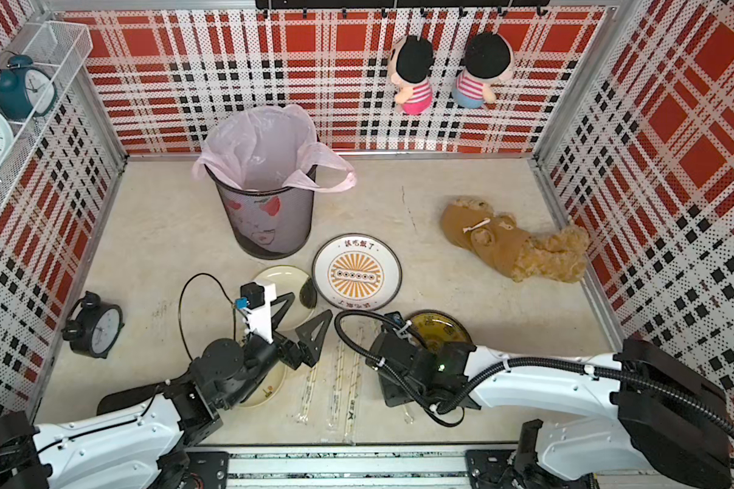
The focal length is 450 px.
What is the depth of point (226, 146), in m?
0.93
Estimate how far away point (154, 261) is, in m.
1.04
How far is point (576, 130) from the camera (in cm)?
113.3
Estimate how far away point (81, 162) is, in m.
1.10
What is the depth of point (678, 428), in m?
0.42
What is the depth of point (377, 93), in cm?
115.2
